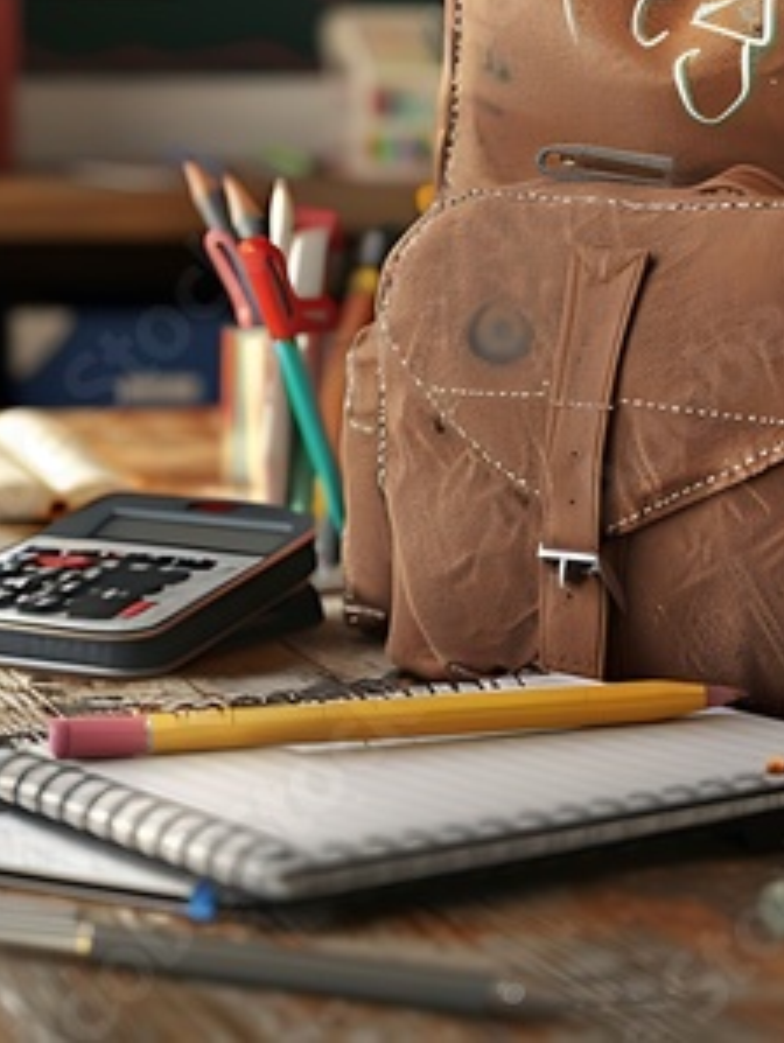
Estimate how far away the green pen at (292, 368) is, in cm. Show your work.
Edge pixels: (249, 235), (345, 522)
Physical span parallel to the image plane ≈ 14.1 cm
Span in the image = sqrt((345 - 249)^2 + (522 - 235)^2) = 303 px
Focal length ≈ 2850 px
Depth = focal length * physical span / span in the image = 2850 * 14.1 / 303 = 132.6 cm
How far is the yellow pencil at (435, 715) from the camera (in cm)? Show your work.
Edge pixels: (48, 736), (736, 697)
Physical span parallel to the image plane ≈ 21.7 cm
Span in the image = sqrt((736 - 48)^2 + (736 - 697)^2) = 689 px
Depth = focal length * physical span / span in the image = 2850 * 21.7 / 689 = 89.8 cm
